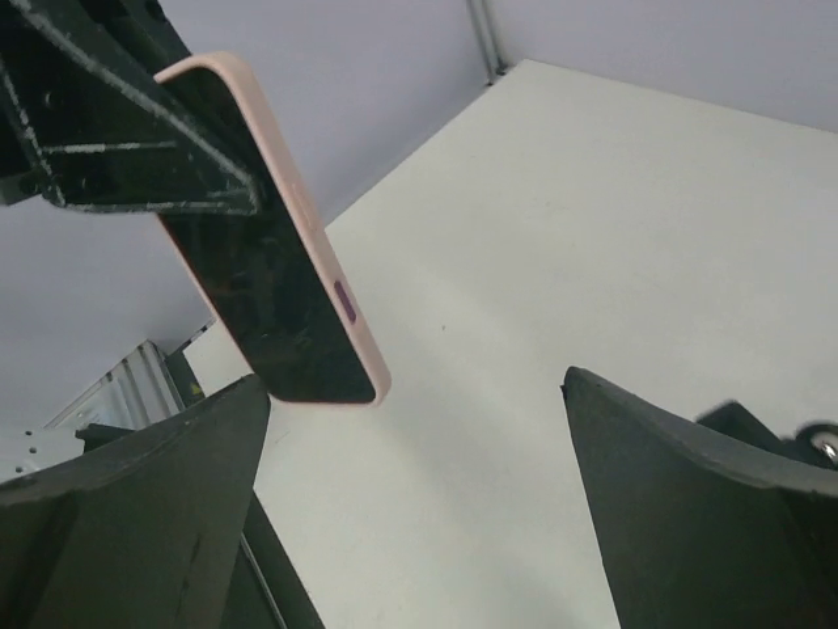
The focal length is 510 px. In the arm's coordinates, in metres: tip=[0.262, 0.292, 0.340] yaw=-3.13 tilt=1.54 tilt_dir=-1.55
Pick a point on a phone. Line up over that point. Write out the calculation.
Phone: pixel (266, 269)
Going straight down, the gripper lands at: (570, 587)
Gap right in the image ≈ -0.060 m
Gap up in the image ≈ 0.061 m
Image right, in the arm's axes = (cos(yaw), sin(yaw)) = (cos(-3.13), sin(-3.13)) = (-1.000, -0.012)
Image up, in the arm's axes = (-sin(yaw), cos(yaw)) = (0.012, -1.000)
Move = gap right × image right + gap up × image up = -0.060 × (-1.000, -0.012) + 0.061 × (0.012, -1.000) = (0.061, -0.060) m
New position = tip + move = (0.262, 0.292) + (0.061, -0.060) = (0.323, 0.232) m
Length of the move = √(0.061² + (-0.060)²) = 0.086 m
Lined up already (within 0.02 m)? 0.086 ≥ 0.02, so no
